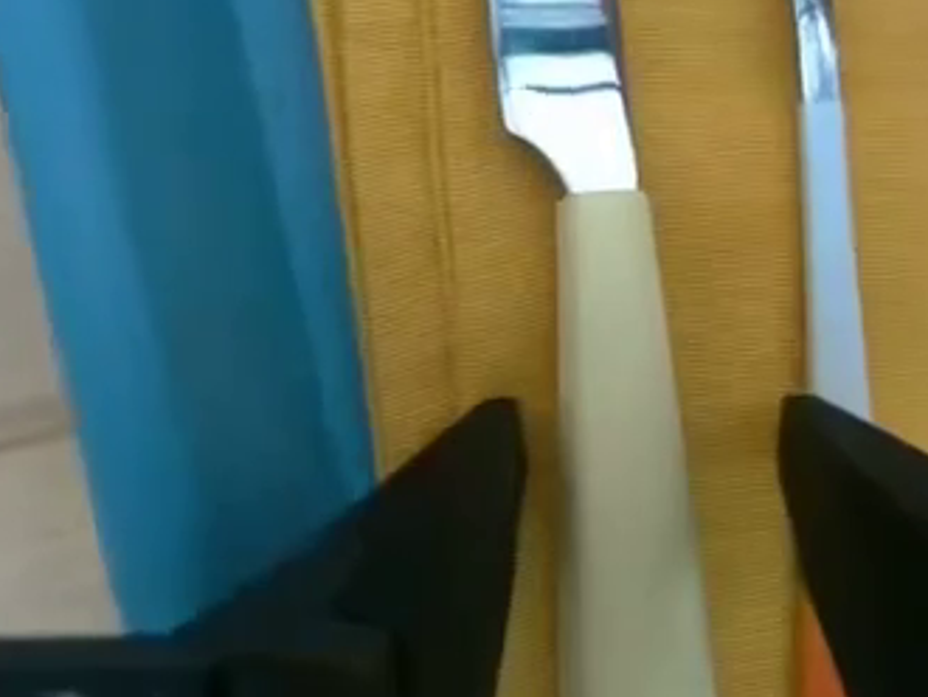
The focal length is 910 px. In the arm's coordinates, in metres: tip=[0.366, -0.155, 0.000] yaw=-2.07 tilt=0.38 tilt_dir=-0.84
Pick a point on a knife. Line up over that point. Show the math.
Knife: pixel (620, 400)
Spot straight below the gripper: (640, 426)
Gap right in the image ≈ -0.003 m
Gap up in the image ≈ 0.004 m
Image right, in the arm's axes = (cos(yaw), sin(yaw)) = (cos(-2.07), sin(-2.07)) = (-0.479, -0.878)
Image up, in the arm's axes = (-sin(yaw), cos(yaw)) = (0.878, -0.479)
Move = gap right × image right + gap up × image up = -0.003 × (-0.479, -0.878) + 0.004 × (0.878, -0.479) = (0.005, 0.001) m
Goal = tip + move = (0.366, -0.155) + (0.005, 0.001) = (0.371, -0.154) m
Length of the move = √(0.005² + 0.001²) = 0.005 m
Lined up already (within 0.02 m)? 0.005 < 0.02, so yes
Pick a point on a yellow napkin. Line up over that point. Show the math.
Yellow napkin: pixel (718, 318)
Spot straight below the gripper: (640, 426)
Gap right in the image ≈ 0.010 m
Gap up in the image ≈ 0.012 m
Image right, in the arm's axes = (cos(yaw), sin(yaw)) = (cos(-2.07), sin(-2.07)) = (-0.479, -0.878)
Image up, in the arm's axes = (-sin(yaw), cos(yaw)) = (0.878, -0.479)
Move = gap right × image right + gap up × image up = 0.010 × (-0.479, -0.878) + 0.012 × (0.878, -0.479) = (0.006, -0.015) m
Goal = tip + move = (0.366, -0.155) + (0.006, -0.015) = (0.372, -0.170) m
Length of the move = √(0.006² + (-0.015)²) = 0.016 m
Lined up already (within 0.02 m)? 0.016 < 0.02, so yes
